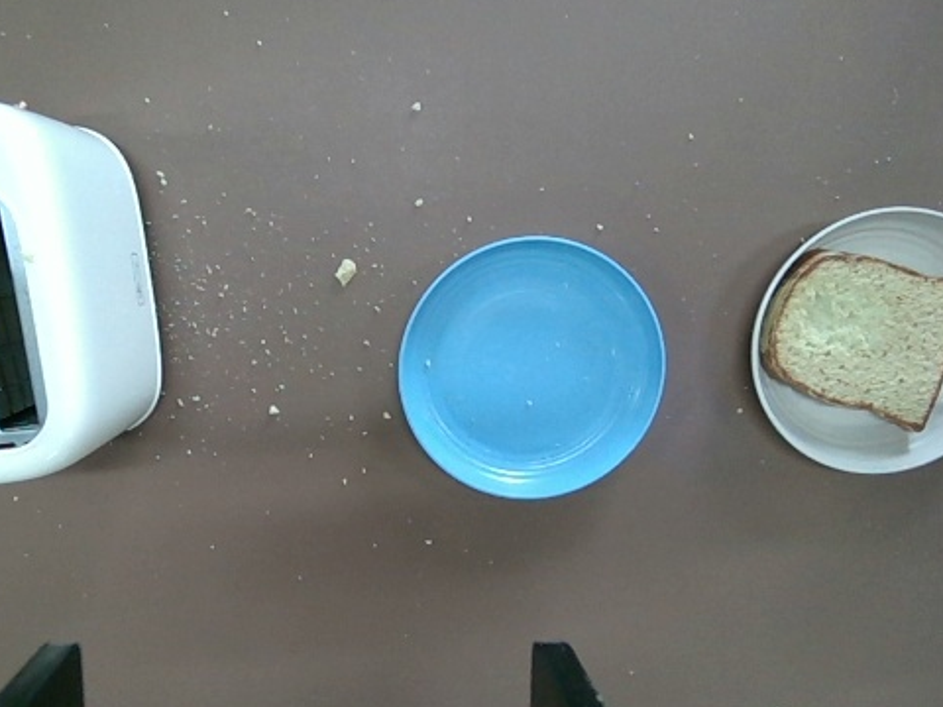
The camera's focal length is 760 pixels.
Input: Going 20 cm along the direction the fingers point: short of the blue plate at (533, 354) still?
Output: yes
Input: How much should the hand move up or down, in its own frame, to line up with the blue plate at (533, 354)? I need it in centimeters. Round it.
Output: 4 cm up
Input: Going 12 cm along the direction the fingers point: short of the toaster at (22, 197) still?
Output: yes
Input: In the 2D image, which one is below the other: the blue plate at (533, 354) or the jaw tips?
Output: the jaw tips
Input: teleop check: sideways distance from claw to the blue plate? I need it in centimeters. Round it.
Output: 14 cm right
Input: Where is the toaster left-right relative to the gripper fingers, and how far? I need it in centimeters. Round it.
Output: 18 cm left
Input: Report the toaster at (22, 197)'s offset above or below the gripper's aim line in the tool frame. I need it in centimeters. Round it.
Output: 14 cm up
